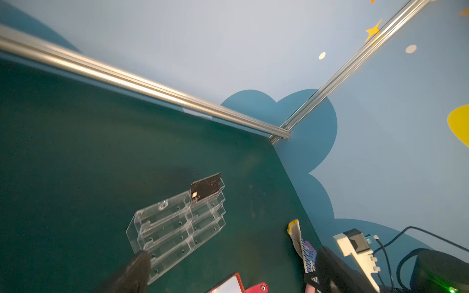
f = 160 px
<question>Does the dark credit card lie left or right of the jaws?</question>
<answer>Left</answer>
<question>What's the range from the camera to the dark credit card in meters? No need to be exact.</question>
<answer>Roughly 0.37 m</answer>
